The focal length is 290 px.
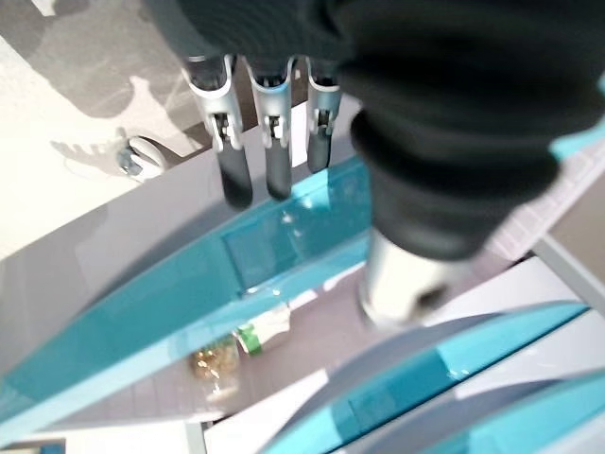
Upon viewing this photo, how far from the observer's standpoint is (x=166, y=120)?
23.66 inches

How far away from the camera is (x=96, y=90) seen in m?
0.528

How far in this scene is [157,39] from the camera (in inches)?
20.02

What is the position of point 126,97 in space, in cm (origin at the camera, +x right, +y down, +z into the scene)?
(-32.6, -29.0, 55.2)

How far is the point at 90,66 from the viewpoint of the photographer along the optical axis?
0.501 meters

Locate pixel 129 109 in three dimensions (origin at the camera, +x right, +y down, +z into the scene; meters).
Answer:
(-0.329, -0.275, 0.565)

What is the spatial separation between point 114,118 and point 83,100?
53 mm

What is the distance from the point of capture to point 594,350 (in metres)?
0.249

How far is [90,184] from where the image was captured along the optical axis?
64.1 cm

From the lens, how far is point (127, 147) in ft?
1.986

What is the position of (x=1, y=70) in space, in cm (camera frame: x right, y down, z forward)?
(-47.4, -28.8, 45.8)

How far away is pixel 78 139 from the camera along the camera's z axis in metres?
0.572

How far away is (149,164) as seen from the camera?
2.020 ft
